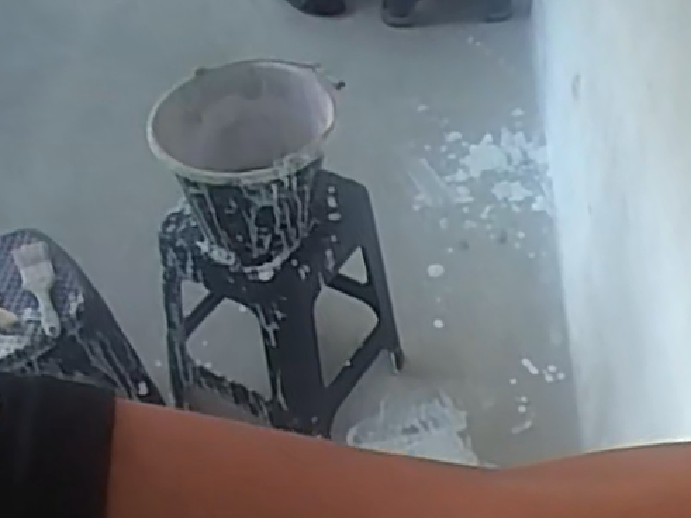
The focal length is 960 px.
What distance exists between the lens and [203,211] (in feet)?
4.828

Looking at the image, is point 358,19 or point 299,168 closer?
point 299,168

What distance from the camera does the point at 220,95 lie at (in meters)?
1.576

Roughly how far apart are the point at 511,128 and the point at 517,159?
0.077 meters

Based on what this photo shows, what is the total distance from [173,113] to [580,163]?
2.363ft

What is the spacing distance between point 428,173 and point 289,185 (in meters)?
0.977

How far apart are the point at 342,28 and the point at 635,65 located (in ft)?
4.623

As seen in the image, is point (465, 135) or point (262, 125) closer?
point (262, 125)

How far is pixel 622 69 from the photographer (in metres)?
1.562

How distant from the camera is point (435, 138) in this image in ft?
8.264

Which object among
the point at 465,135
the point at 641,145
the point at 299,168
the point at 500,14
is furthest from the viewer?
the point at 500,14

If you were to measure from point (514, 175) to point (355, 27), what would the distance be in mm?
782

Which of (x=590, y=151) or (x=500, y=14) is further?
(x=500, y=14)

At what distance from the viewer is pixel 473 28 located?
8.610 ft

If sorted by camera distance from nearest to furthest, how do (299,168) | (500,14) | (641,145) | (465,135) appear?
(299,168)
(641,145)
(465,135)
(500,14)

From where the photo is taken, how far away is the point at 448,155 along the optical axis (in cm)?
234.9

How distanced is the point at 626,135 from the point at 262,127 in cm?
59.1

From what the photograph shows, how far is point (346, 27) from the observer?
2.815 metres

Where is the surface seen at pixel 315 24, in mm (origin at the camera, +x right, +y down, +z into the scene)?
(-88, -697, 2870)

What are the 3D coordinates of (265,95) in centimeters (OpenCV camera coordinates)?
(-12.9, -26.3, 154.9)

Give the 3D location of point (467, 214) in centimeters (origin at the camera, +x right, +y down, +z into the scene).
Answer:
(27.9, -10.1, 220.0)

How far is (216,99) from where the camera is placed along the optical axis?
1.576m

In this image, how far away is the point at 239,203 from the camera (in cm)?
141.3
